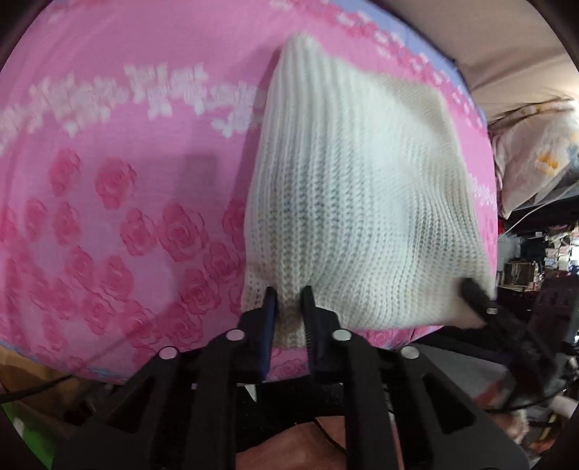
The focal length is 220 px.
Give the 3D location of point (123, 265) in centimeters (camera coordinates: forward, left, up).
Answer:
(12.8, 12.1, -2.3)

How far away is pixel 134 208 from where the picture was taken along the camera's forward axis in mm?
133

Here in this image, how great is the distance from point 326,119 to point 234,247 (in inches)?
4.44

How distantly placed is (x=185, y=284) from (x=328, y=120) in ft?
0.499

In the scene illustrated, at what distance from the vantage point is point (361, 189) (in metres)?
0.124

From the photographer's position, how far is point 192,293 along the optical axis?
15.0cm

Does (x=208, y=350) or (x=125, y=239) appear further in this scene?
(x=125, y=239)

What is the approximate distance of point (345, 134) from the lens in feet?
0.422

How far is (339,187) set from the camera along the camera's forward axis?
0.120 meters

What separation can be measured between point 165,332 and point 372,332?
208mm

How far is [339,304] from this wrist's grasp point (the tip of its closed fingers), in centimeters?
3.3

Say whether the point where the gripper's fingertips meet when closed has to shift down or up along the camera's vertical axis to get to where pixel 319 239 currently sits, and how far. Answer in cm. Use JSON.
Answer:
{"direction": "up", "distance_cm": 3.2}

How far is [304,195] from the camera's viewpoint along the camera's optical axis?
0.119 m

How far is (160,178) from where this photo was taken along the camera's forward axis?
0.465 feet

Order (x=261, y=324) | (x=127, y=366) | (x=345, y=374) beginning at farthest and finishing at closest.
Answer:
(x=127, y=366) > (x=261, y=324) > (x=345, y=374)

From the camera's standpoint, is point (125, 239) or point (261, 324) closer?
point (261, 324)

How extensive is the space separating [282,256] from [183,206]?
86 mm

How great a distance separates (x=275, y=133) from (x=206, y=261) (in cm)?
10.2

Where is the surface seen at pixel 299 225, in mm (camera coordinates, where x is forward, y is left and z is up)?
(119, -6, 5)

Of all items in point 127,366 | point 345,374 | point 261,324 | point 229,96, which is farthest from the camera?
point 229,96

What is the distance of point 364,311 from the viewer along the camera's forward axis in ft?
0.438

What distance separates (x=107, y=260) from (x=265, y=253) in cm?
12.1

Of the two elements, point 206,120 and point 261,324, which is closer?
point 261,324

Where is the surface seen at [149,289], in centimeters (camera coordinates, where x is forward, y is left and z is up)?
(13.6, 10.2, -4.1)

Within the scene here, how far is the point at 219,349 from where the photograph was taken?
0.222ft

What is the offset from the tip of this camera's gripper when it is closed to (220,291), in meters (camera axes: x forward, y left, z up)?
(0.028, 0.051, -0.009)

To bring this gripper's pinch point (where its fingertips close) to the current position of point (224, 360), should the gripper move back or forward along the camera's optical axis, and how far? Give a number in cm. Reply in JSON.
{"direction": "back", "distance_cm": 6.7}
